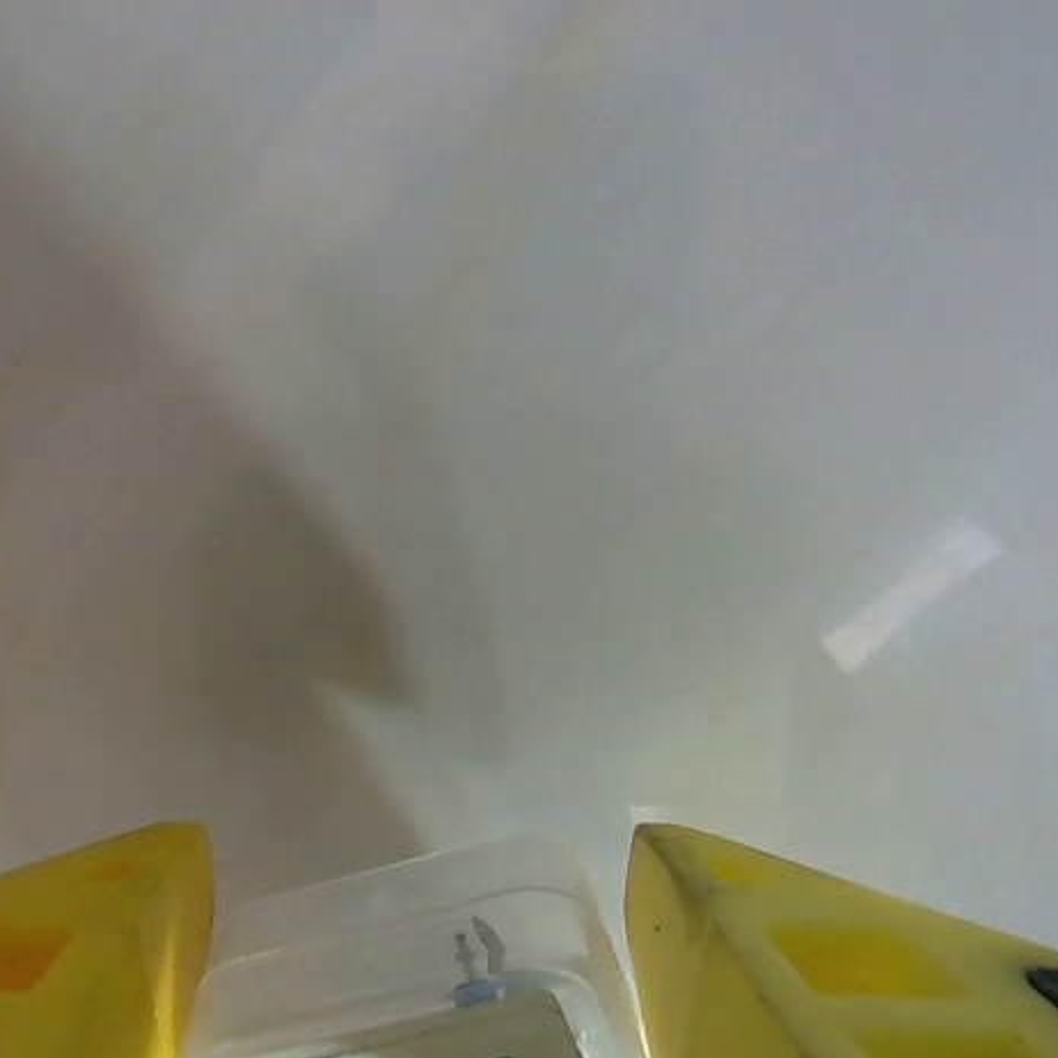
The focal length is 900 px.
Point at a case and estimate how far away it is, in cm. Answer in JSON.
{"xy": [404, 974], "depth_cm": 7.9}
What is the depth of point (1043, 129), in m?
0.075
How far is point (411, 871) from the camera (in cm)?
8.9
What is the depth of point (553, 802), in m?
0.103
